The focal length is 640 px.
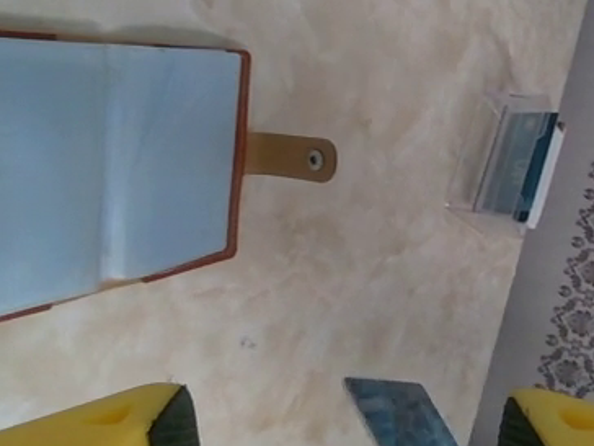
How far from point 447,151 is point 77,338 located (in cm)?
33.3

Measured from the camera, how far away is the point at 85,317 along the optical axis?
0.276 metres

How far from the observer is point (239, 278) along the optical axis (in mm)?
347

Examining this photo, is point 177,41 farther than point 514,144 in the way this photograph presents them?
No

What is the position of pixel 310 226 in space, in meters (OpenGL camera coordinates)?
(0.009, -0.002, -0.387)

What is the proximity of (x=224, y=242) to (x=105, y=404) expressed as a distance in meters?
0.233

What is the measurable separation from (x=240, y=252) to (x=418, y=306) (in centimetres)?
23.5

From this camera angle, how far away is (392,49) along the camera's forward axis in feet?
1.345

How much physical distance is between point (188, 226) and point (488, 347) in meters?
0.499

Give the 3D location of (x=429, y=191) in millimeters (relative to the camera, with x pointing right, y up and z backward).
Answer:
(105, 25, -500)

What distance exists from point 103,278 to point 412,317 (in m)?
0.318

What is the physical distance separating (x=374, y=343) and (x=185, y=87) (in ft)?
0.928

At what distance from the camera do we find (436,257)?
539 millimetres

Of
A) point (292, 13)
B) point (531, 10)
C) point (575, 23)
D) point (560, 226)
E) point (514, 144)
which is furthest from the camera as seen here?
point (560, 226)

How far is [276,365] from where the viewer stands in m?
0.394

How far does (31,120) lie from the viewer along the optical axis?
0.223 metres

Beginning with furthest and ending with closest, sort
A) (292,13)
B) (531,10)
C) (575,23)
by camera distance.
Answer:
(575,23), (531,10), (292,13)

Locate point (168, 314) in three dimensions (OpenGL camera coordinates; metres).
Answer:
(-0.060, -0.043, -0.314)

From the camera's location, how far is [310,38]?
1.131 ft

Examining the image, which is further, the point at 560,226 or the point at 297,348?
the point at 560,226

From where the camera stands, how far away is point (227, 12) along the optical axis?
0.294 meters

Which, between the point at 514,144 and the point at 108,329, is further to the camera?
the point at 514,144

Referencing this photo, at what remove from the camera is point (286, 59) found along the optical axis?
333 millimetres
